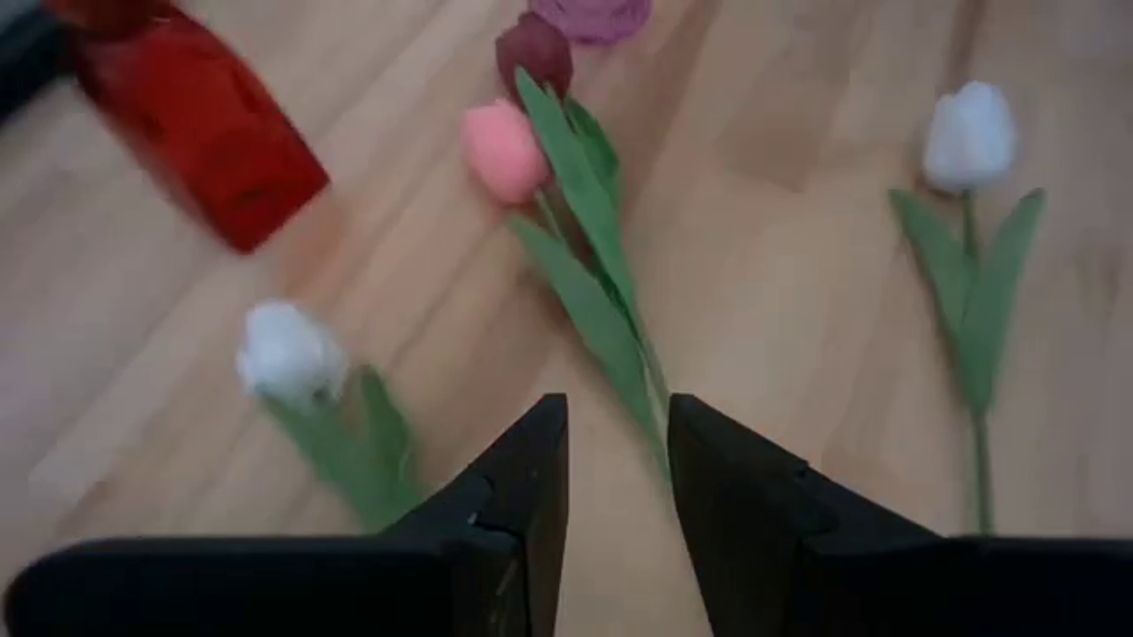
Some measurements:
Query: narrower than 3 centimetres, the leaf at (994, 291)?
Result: yes
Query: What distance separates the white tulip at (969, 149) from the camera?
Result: 24.9 centimetres
